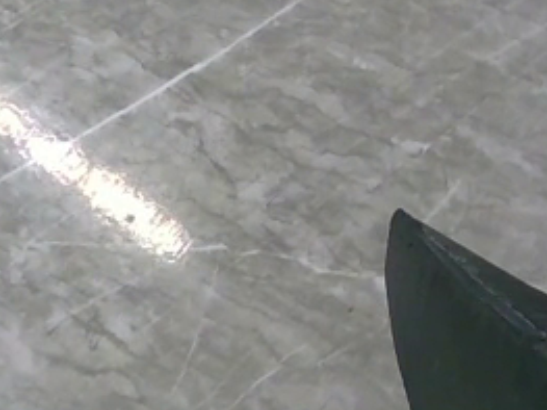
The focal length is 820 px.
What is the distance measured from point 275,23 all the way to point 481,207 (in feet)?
0.432

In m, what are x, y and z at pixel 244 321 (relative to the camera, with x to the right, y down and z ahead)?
(-0.014, 0.051, 0.369)

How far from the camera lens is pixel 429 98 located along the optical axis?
397 millimetres

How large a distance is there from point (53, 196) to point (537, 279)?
0.728 feet

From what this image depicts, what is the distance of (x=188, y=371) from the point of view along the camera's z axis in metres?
0.363

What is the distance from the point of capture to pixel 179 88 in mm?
398

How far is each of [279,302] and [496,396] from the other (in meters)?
0.270

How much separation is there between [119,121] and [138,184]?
0.110ft

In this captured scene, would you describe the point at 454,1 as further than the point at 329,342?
Yes

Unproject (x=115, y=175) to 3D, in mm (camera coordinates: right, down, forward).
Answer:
(-76, -14, 386)

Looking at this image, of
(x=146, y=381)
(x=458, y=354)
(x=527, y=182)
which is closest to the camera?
(x=458, y=354)

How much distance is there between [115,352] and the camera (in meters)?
0.364

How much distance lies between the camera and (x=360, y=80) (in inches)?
15.73

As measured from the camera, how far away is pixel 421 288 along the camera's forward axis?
0.132m

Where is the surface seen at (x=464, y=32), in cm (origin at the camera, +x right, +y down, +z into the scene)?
(9.3, -8.5, 40.7)

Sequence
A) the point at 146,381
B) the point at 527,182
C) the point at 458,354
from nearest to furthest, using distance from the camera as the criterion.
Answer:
the point at 458,354 < the point at 146,381 < the point at 527,182

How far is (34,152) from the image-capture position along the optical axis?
38.9 cm

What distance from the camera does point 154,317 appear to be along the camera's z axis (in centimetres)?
36.9

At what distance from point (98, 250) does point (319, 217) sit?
0.103 metres

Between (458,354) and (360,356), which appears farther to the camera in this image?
(360,356)

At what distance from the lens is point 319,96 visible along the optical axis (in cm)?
39.7

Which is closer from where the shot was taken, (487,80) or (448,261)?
(448,261)

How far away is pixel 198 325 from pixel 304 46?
0.145 meters
